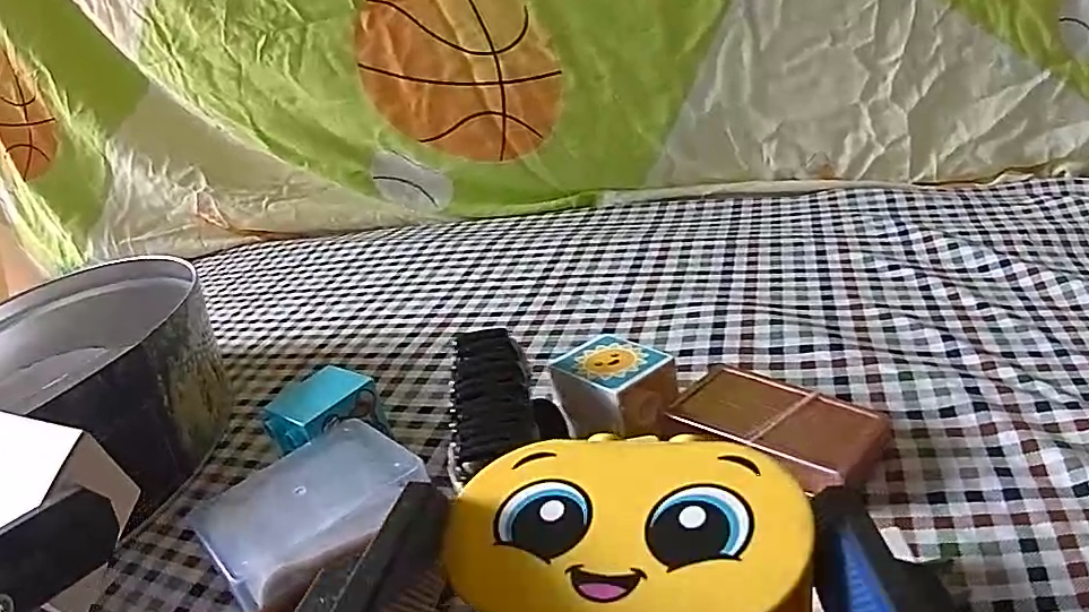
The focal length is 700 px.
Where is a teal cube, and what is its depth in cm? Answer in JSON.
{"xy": [323, 413], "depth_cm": 24.5}
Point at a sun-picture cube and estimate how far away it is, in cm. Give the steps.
Pixel: (611, 386)
Opposite edges: (554, 389), (677, 380)
Size in the image = √((677 − 554)² + (389 − 380)²) = 123 px
Physical size ≈ 4.6 cm
Distance from the camera = focal length × physical size / size in the image = 700 × 4.6 / 123 = 26.2 cm
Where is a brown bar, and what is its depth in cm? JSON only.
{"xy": [783, 434], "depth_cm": 22.4}
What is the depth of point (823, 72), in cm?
46.1
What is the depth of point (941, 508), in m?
0.203
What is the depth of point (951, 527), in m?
0.195
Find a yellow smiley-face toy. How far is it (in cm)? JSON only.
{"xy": [636, 542], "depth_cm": 10.5}
